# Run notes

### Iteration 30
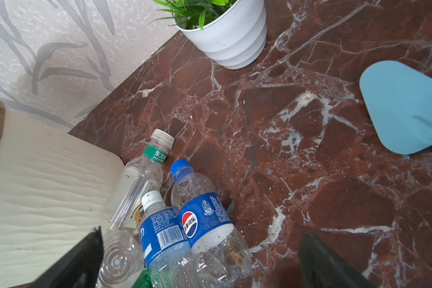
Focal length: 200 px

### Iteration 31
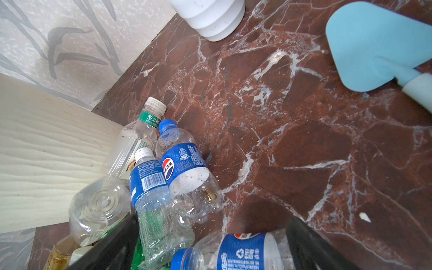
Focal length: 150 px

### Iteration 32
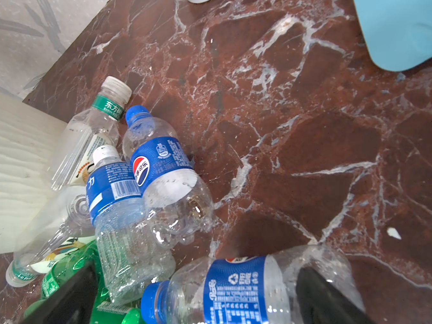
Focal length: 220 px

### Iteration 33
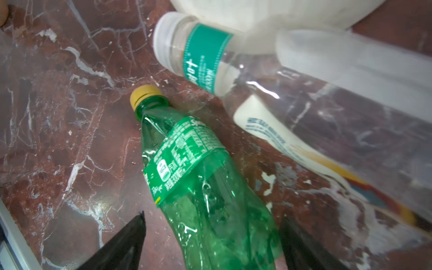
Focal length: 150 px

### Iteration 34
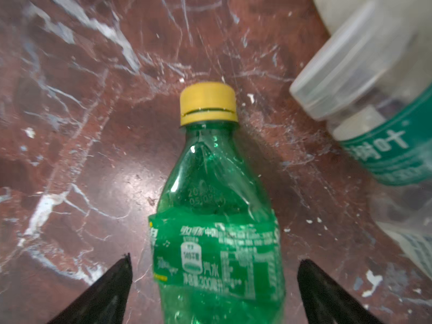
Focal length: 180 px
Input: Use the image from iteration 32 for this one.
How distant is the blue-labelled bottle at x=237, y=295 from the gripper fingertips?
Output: Around 5.7cm.
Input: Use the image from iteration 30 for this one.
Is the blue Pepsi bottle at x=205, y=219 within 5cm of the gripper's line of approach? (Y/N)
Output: N.
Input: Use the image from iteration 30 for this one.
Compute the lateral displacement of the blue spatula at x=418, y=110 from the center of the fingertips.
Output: 21.9cm right.
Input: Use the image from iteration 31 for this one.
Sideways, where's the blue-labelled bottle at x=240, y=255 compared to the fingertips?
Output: 2.6cm right.
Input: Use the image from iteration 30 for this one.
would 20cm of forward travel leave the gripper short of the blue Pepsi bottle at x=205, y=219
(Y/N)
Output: N.
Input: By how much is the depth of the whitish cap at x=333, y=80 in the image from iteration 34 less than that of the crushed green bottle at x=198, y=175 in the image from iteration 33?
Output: 2.8cm.
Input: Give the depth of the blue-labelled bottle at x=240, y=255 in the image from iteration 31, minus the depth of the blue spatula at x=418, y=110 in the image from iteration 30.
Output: -7.2cm.
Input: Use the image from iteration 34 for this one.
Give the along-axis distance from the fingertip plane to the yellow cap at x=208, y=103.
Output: Around 2.8cm.
